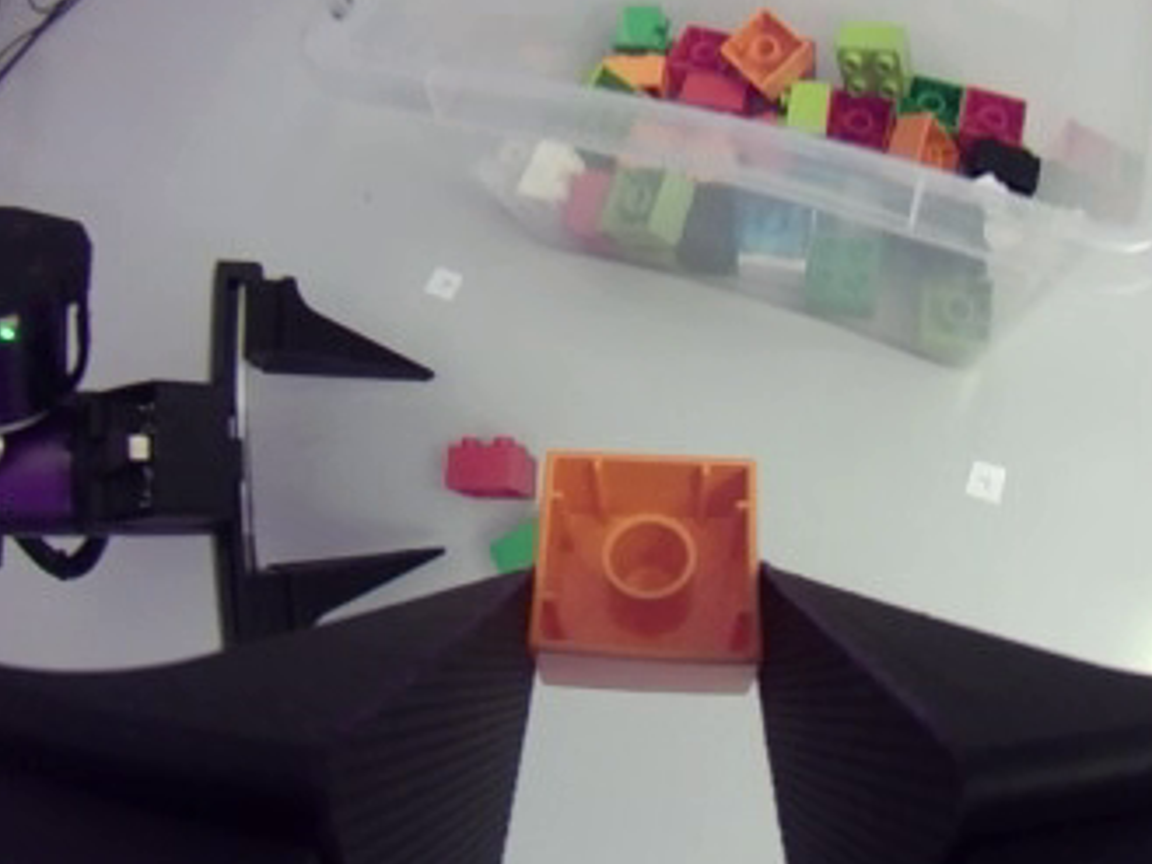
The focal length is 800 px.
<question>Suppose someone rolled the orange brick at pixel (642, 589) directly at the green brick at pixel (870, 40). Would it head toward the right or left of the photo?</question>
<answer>Right.</answer>
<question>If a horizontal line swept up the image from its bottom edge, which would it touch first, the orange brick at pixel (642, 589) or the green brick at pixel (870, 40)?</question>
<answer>The orange brick.</answer>
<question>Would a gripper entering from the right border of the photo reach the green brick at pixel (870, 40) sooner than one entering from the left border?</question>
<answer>Yes.</answer>
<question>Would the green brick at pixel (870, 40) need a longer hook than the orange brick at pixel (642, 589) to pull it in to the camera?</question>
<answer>Yes.</answer>
